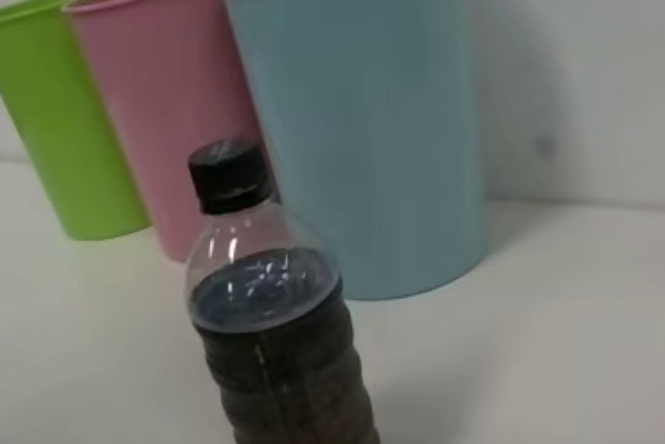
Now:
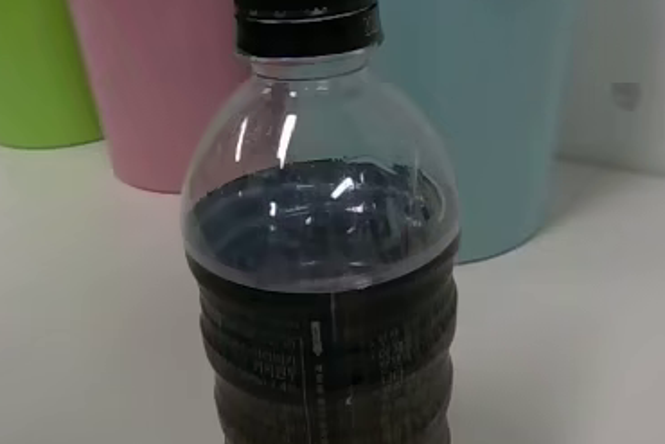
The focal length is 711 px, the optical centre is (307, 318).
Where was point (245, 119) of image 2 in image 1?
[210, 243]
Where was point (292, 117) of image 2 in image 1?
[234, 239]
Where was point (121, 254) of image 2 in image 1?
[170, 315]
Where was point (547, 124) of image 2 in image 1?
[464, 186]
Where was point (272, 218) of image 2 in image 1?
[230, 293]
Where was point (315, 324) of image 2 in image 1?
[257, 347]
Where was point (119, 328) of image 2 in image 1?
[171, 368]
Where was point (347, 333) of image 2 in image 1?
[277, 350]
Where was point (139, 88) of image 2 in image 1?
[172, 190]
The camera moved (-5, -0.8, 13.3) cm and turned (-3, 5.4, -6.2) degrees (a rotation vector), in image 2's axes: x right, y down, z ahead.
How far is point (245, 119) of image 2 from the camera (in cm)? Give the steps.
In image 1: (210, 243)
Lens distortion: small
Without the rotation = (210, 243) rotated by (3, -5.4, 6.2) degrees = (151, 190)
Shift in x = 151 − 245 = -94 px
Pixels from centre = 151 − 307 = -156 px
Depth = (focal length × move right − pixels from centre × move ahead) / shift = (711 × (-5) − (-156) × 13.3) / (-94) = (-3555 − (-2074.8)) / (-94) = -1480.2 / (-94) = 15.7 cm
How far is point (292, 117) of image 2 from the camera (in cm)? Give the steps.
In image 1: (234, 239)
Lens distortion: small
Without the rotation = (234, 239) rotated by (3, -5.4, 6.2) degrees = (176, 188)
Shift in x = 176 − 292 = -116 px
Pixels from centre = 176 − 307 = -131 px
Depth = (focal length × move right − pixels from centre × move ahead) / shift = (711 × (-5) − (-131) × 13.3) / (-116) = (-3555 − (-1742.3)) / (-116) = -1812.7 / (-116) = 15.6 cm
